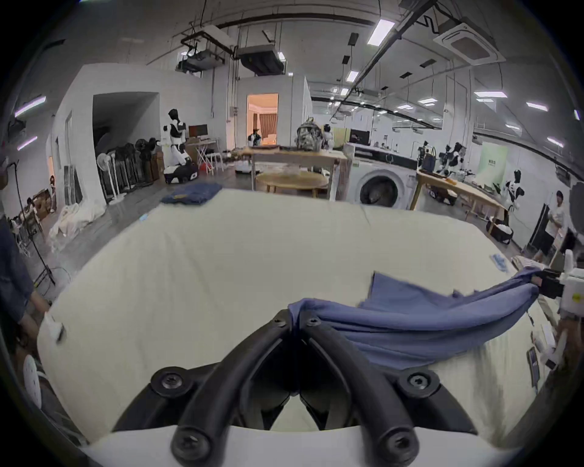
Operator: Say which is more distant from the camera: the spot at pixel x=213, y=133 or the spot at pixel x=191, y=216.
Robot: spot at pixel x=213, y=133
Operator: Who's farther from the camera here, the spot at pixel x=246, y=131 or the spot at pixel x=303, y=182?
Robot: spot at pixel x=246, y=131
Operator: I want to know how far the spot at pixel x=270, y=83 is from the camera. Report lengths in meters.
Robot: 4.49
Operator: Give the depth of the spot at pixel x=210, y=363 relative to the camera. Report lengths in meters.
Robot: 0.22
